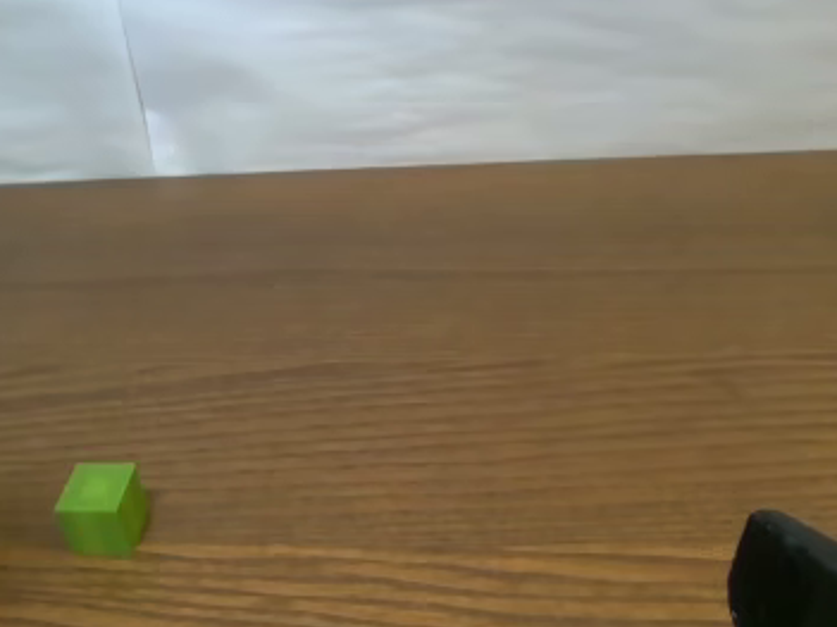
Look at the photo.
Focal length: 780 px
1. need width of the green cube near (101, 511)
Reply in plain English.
The physical width of the green cube near (101, 511) comes out to 3.7 centimetres.
